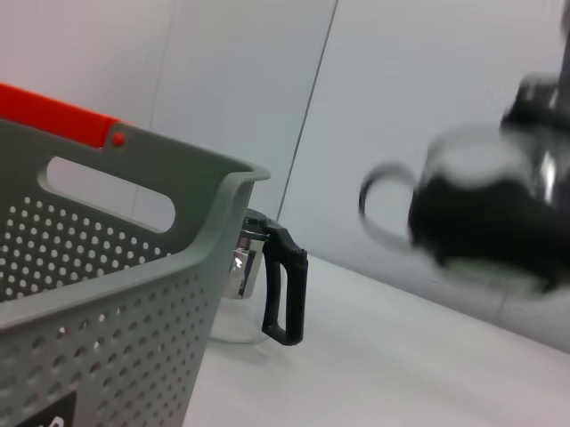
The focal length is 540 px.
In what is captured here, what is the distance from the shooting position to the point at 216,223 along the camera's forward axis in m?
0.253

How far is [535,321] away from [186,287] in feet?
2.366

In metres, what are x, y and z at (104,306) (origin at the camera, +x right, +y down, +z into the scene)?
(-0.062, 0.032, 0.194)

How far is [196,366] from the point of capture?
0.309 meters

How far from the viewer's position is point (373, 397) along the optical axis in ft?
1.645

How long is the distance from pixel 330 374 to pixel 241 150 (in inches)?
18.12

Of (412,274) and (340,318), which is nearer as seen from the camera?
(340,318)

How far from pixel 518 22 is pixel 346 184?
34.6cm

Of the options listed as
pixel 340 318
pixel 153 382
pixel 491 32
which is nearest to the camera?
pixel 153 382

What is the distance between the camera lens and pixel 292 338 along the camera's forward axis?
0.505 metres

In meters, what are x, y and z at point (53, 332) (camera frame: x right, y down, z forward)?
(-0.071, 0.037, 0.173)

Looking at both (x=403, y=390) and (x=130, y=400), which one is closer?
(x=130, y=400)

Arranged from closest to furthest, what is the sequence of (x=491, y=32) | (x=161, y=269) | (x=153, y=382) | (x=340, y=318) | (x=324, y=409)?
(x=161, y=269), (x=153, y=382), (x=324, y=409), (x=340, y=318), (x=491, y=32)

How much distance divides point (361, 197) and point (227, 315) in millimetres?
426

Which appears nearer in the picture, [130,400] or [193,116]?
[130,400]

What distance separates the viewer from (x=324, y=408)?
1.498 ft

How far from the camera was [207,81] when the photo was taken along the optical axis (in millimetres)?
803

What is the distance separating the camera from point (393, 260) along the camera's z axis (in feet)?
2.940

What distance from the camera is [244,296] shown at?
54.7 centimetres

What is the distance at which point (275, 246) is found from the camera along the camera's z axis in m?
0.506

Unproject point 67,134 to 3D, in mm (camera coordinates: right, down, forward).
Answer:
(-146, -57, 376)

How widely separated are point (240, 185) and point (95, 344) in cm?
9.8

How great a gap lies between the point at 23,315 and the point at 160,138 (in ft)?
0.721
